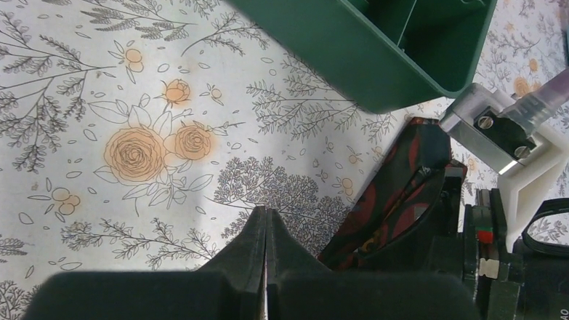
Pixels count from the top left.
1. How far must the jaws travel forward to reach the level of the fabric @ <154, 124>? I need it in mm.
~89 mm
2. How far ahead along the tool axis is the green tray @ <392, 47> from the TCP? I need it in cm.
~12.0 cm
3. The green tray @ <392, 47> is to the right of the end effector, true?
yep
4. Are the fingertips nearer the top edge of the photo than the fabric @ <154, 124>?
nope
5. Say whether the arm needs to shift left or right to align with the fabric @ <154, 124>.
left
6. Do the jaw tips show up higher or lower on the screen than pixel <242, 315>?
higher
